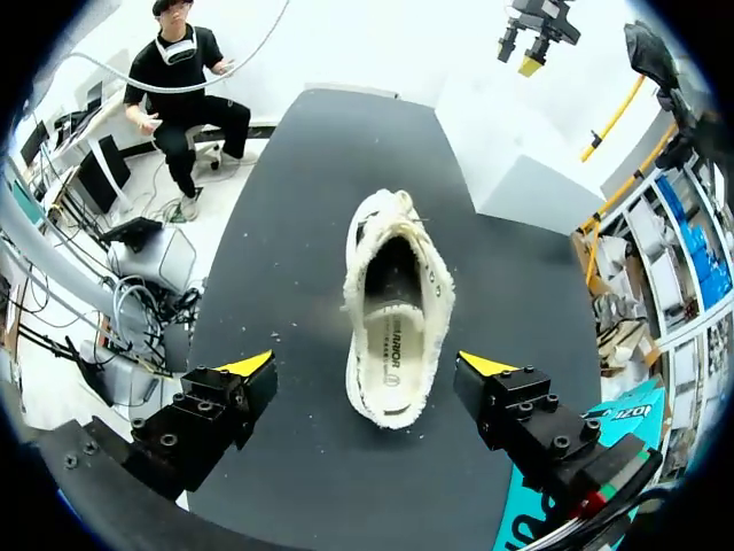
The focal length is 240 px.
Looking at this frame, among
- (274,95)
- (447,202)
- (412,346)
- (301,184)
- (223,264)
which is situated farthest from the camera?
(274,95)

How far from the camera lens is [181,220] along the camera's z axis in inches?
42.99

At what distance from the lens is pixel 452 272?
314 millimetres

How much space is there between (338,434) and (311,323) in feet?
0.409

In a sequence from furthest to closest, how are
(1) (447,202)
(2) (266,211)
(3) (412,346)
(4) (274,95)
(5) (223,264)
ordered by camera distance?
1. (4) (274,95)
2. (1) (447,202)
3. (2) (266,211)
4. (5) (223,264)
5. (3) (412,346)

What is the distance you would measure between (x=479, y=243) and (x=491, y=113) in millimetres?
229

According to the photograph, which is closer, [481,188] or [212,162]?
[481,188]

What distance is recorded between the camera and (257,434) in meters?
0.190

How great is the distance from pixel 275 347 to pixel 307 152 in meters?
0.322

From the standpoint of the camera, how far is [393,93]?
886 mm

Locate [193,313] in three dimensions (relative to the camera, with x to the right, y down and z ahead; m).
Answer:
(-0.713, 0.173, 0.800)

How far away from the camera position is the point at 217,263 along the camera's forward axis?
0.266m

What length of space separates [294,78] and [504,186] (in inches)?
58.54

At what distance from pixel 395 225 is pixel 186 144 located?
1.219 meters

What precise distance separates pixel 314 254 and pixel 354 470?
0.255 metres

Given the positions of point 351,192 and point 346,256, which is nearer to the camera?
point 346,256

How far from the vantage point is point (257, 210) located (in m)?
0.310

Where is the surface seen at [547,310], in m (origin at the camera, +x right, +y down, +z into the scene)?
(0.299, 0.064, 0.316)

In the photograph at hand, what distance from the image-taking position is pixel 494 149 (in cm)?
31.0

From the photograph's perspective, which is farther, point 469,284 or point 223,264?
point 469,284

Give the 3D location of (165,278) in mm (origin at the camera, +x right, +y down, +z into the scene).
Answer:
(-779, 26, 700)

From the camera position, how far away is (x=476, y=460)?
8.03 inches

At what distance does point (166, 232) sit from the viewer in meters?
0.718
